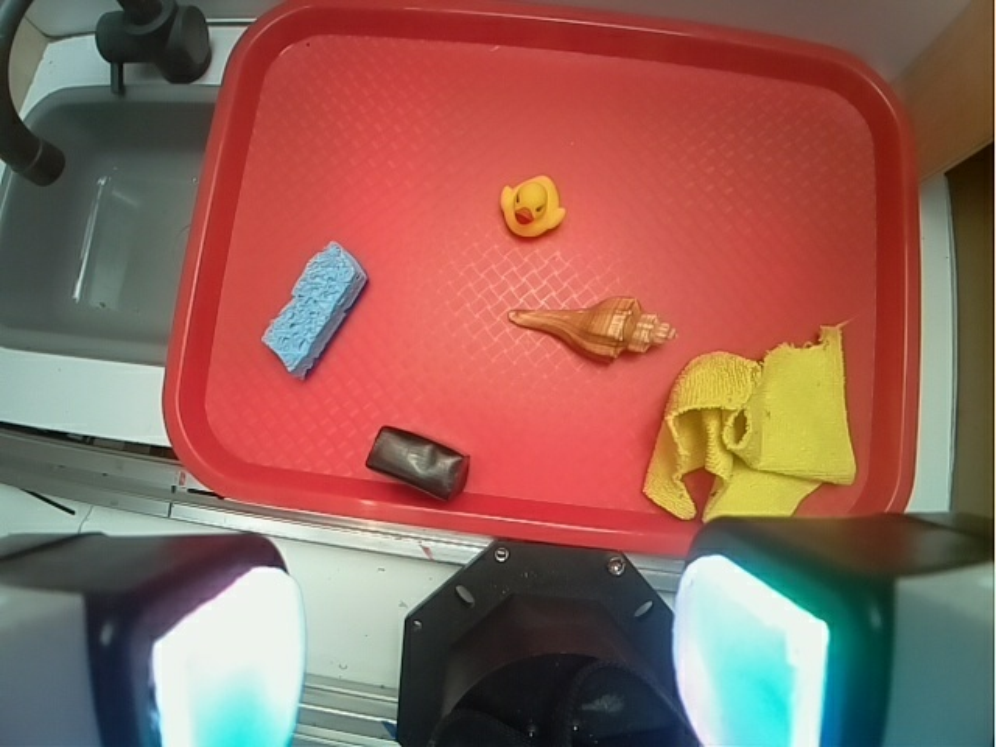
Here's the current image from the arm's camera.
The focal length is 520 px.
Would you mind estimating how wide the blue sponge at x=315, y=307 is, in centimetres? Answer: 3.0
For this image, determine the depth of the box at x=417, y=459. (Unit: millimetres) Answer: 237
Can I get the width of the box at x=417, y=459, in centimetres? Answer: 2.3
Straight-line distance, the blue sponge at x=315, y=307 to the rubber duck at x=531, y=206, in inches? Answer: 5.0
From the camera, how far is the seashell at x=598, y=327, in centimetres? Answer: 26.2
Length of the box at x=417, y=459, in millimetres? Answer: 47
